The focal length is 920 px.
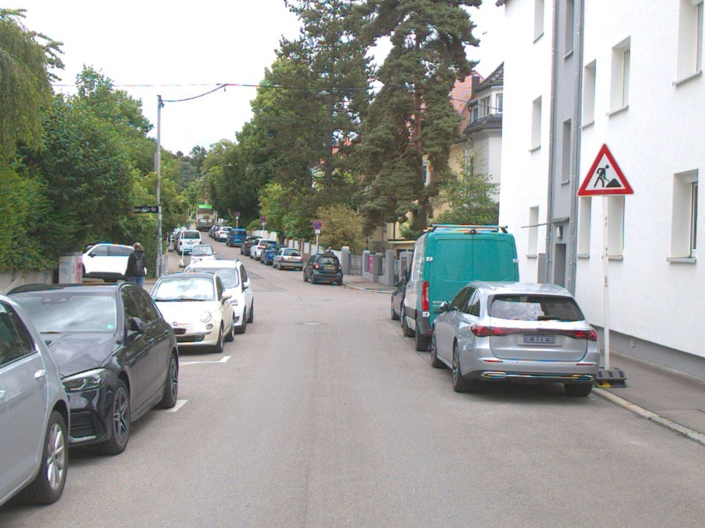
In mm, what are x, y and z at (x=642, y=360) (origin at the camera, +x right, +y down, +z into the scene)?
(5160, 1632, 16168)

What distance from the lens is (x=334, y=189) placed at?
68.2m

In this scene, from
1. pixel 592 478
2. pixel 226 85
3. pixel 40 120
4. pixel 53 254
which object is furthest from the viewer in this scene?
pixel 226 85

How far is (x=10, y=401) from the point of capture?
5.33 meters

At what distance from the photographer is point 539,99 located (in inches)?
966

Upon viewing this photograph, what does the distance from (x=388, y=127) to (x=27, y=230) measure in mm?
28126

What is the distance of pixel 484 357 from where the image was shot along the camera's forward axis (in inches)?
459

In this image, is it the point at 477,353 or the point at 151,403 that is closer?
the point at 151,403

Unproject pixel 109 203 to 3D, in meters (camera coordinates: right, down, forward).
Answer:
(-6.57, -1.57, 24.89)

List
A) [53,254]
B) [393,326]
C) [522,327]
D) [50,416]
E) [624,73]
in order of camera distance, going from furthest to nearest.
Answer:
[393,326] > [53,254] > [624,73] > [522,327] > [50,416]

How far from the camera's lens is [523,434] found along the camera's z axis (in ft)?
30.4

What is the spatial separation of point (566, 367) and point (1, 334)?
25.5ft

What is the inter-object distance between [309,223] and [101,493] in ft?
205

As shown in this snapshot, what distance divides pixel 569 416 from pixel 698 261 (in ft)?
15.0

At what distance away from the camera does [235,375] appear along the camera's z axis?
555 inches

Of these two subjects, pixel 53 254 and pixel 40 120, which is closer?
pixel 40 120

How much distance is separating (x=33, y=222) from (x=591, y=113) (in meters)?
12.9

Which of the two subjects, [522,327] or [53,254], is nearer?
[522,327]

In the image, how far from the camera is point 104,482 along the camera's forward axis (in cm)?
697

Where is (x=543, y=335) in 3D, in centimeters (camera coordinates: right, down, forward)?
(245, 87, 1171)

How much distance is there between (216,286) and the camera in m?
18.5

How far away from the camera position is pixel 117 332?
8829mm

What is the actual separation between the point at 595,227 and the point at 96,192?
12.7m
